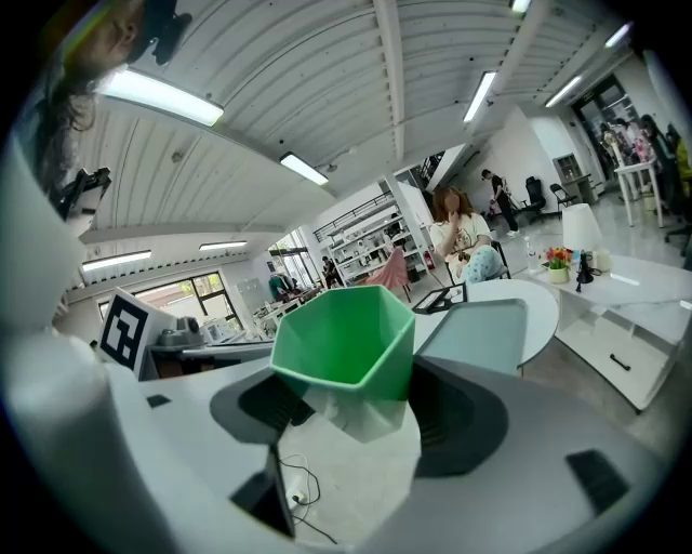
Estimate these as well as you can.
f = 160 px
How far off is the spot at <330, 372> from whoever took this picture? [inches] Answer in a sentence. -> The spot at <330, 372> sits 3.9 inches from the camera.
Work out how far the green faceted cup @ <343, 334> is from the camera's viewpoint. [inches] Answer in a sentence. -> The camera sees the green faceted cup @ <343, 334> at a depth of 4.0 inches.
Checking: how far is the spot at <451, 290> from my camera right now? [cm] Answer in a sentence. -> The spot at <451, 290> lies at roughly 64.7 centimeters from the camera.
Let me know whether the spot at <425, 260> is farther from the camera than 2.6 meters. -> Yes
